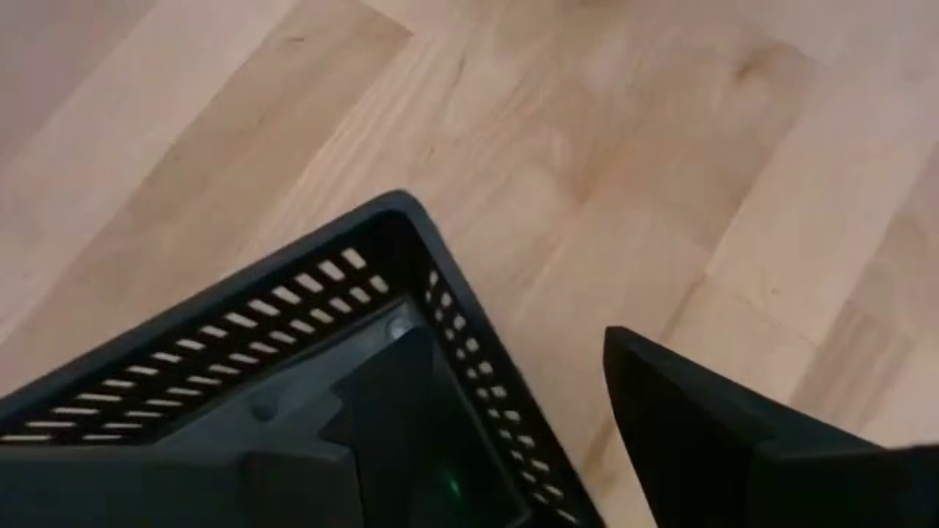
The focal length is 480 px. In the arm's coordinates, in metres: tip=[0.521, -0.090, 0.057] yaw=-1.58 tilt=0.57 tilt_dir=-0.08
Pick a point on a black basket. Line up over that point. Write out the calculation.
Black basket: pixel (132, 390)
Going straight down, the gripper lands at: (516, 351)
Error right in the picture ≈ -0.100 m
Error up in the picture ≈ -0.009 m
Picture right, in the arm's axes = (cos(yaw), sin(yaw)) = (cos(-1.58), sin(-1.58)) = (-0.009, -1.000)
Picture up, in the arm's axes = (-sin(yaw), cos(yaw)) = (1.000, -0.009)
Move = error right · picture right + error up · picture up = -0.100 · (-0.009, -1.000) + (-0.009) · (1.000, -0.009) = (-0.008, 0.100) m
Goal = tip + move = (0.521, -0.090) + (-0.008, 0.100) = (0.513, 0.010) m
Distance to move = √((-0.008)² + 0.100²) = 0.100 m
Lined up before moving (within 0.02 m)? 0.100 ≥ 0.02, so no
